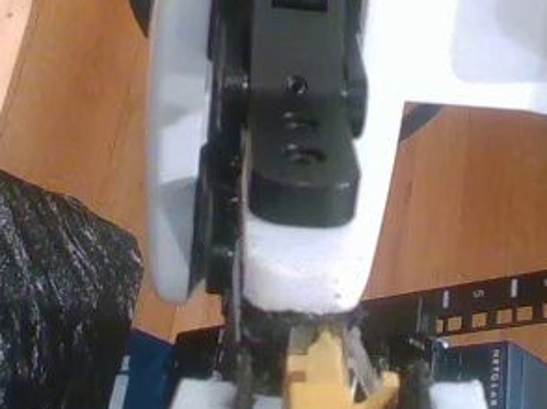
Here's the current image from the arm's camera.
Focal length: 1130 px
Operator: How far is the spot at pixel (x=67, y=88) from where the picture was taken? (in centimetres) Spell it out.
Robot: two hundred twelve centimetres
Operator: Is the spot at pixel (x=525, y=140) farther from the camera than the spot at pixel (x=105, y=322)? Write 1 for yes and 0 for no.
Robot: 1
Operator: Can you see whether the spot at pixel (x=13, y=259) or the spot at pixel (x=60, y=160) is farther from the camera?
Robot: the spot at pixel (x=60, y=160)
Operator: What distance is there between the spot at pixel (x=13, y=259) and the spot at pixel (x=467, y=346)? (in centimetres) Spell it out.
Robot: twenty-five centimetres
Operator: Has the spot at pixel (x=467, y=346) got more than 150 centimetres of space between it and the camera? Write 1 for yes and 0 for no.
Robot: 0
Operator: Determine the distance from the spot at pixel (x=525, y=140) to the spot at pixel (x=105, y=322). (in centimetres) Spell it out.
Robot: three hundred eight centimetres
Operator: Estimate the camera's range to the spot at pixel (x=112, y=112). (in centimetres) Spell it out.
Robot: two hundred nineteen centimetres
